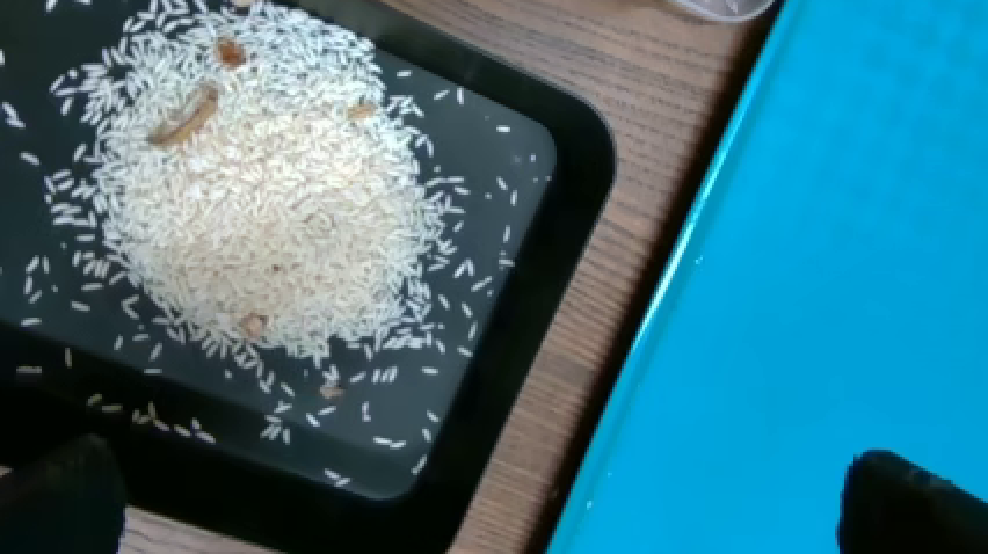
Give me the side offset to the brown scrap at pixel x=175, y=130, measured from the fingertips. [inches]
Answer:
left 4 in
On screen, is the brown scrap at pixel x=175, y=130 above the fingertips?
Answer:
yes
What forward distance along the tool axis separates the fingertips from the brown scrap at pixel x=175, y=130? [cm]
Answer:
18 cm
